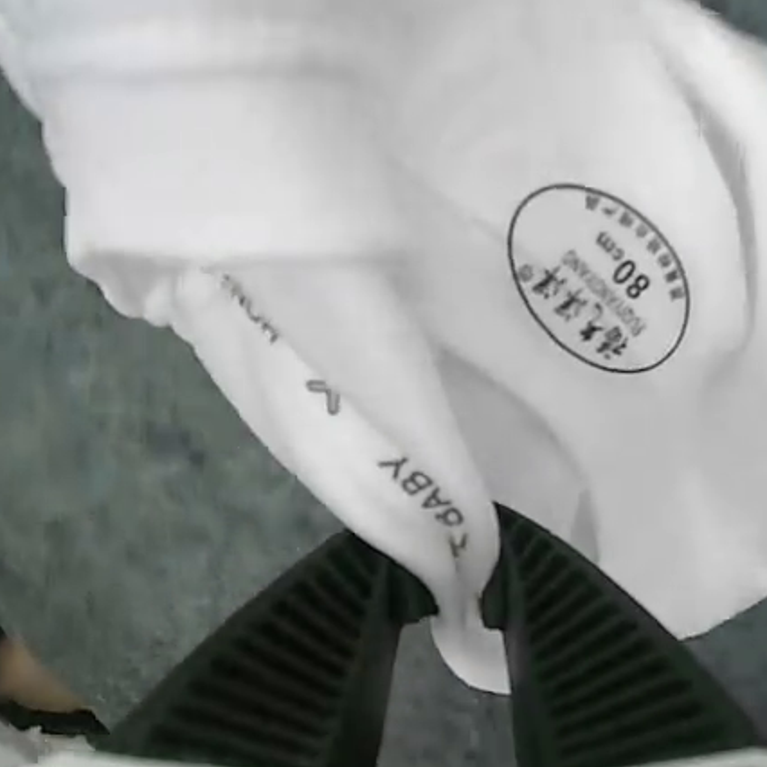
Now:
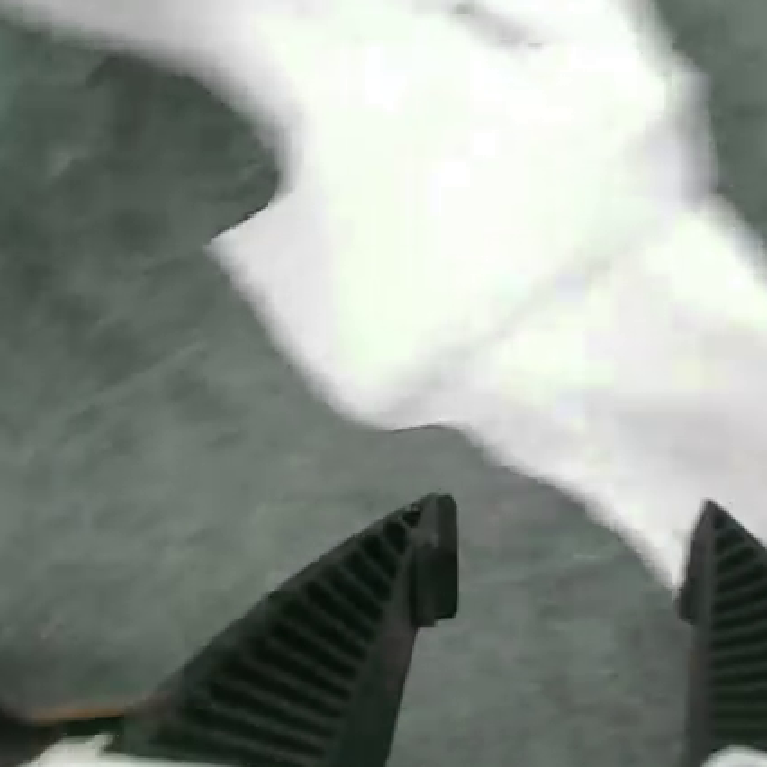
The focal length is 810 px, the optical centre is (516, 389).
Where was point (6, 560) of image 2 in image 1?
out of view
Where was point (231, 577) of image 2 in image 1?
[11, 482]
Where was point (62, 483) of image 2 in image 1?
out of view
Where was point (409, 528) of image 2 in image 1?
on the gripper
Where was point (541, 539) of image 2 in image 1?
hidden
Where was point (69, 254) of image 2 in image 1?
out of view
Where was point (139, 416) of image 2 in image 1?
out of view
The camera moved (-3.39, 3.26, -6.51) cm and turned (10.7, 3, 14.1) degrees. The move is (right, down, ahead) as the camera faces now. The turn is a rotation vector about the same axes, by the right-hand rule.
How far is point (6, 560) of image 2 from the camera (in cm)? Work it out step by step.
Same point in image 1: out of view, so can't triangulate
Depth by eye ~ 24.5 cm
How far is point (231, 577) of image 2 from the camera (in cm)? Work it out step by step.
Same point in image 1: (11, 482)
Lens distortion: small
With the camera's turn undone = (11, 482) rotated by (-10.7, -3, -14.1) degrees = (-19, 785)
Disparity in x = -19 - 231 = -250 px
Pixels from centre = -19 - 516 = -535 px
Depth = (focal length * move right - pixels from centre * move ahead) / disparity = (810 * (-3.39) - (-535) * (-6.51)) / (-250) = (-2745.9 - 3482.85) / (-250) = -6228.75 / (-250) = 24.9 cm
